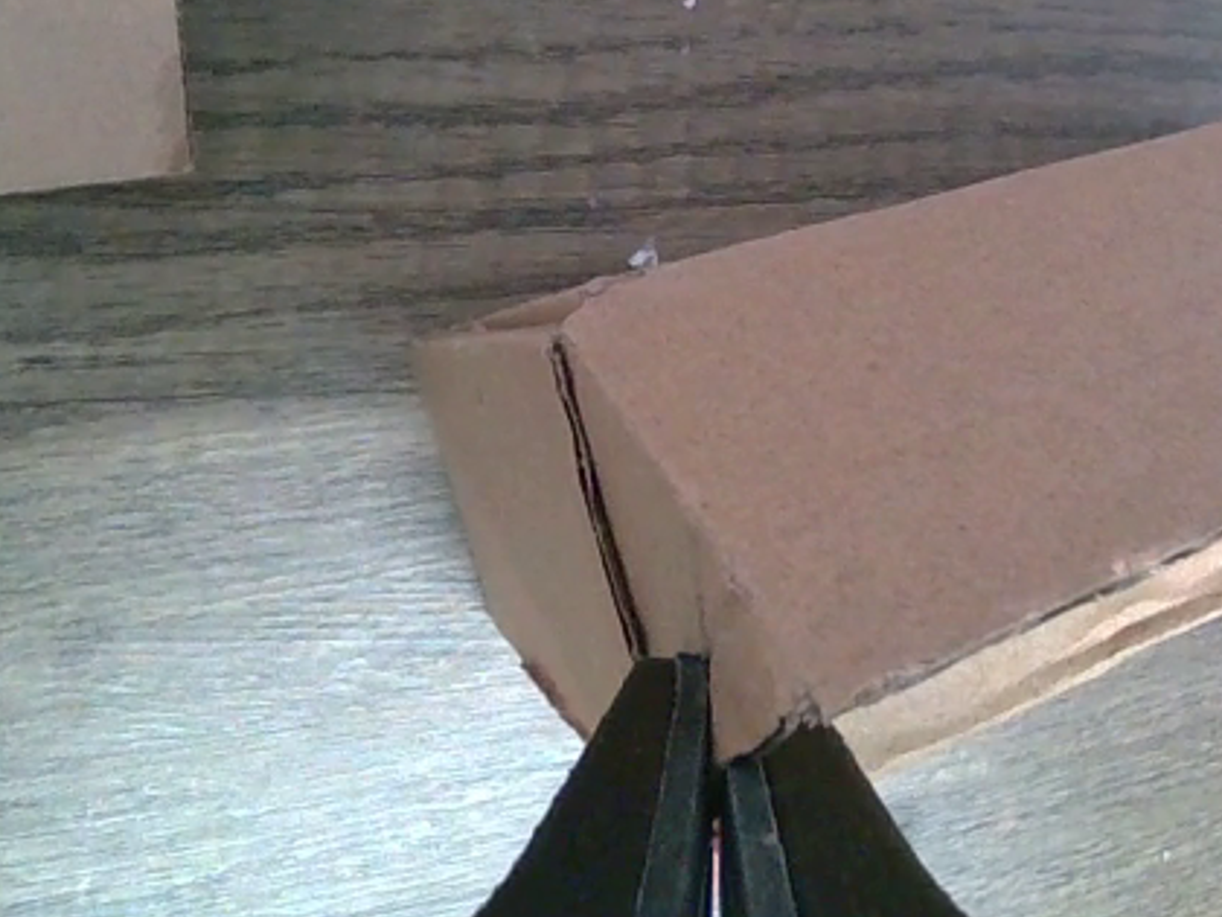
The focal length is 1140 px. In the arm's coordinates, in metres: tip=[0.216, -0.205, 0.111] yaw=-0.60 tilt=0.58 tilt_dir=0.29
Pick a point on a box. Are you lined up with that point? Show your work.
Box: pixel (1075, 356)
Where the gripper would land: (589, 615)
Offset right in the image ≈ 0.038 m
Offset up in the image ≈ 0.029 m
Image right, in the arm's axes = (cos(yaw), sin(yaw)) = (cos(-0.60), sin(-0.60)) = (0.825, -0.565)
Image up, in the arm's axes = (-sin(yaw), cos(yaw)) = (0.565, 0.825)
Move = offset right · image right + offset up · image up = 0.038 · (0.825, -0.565) + 0.029 · (0.565, 0.825) = (0.048, 0.002) m
Goal = tip + move = (0.216, -0.205) + (0.048, 0.002) = (0.264, -0.203) m
Distance to move = √(0.048² + 0.002²) = 0.048 m
Lined up (within 0.02 m)? 0.048 ≥ 0.02, so no
